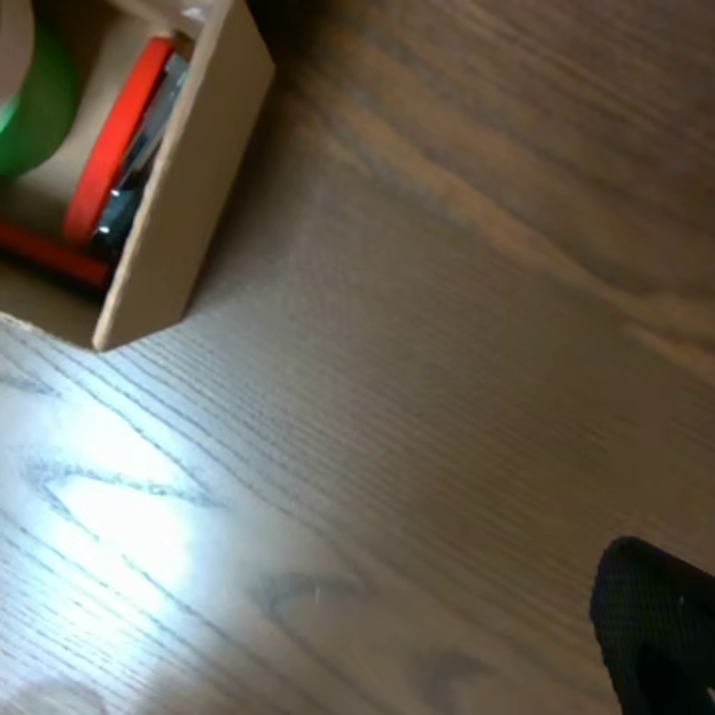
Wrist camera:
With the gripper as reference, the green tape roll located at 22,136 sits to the left.
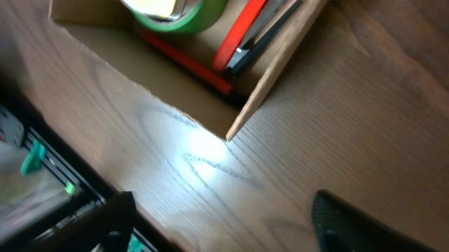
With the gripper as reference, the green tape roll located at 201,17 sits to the left.
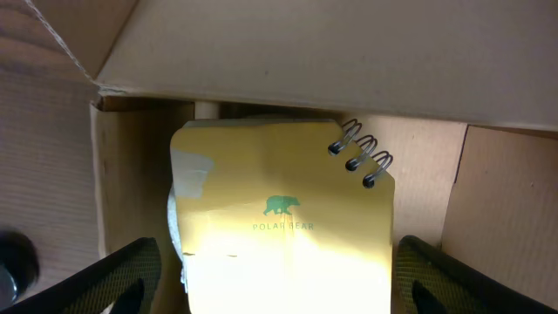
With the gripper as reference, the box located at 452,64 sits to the right.
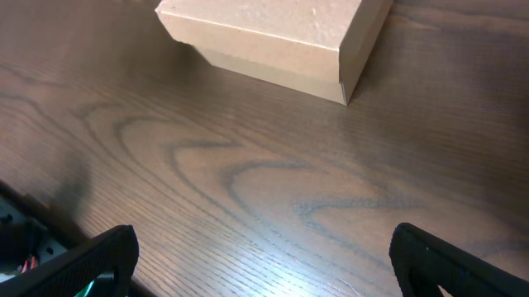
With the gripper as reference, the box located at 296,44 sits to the right.
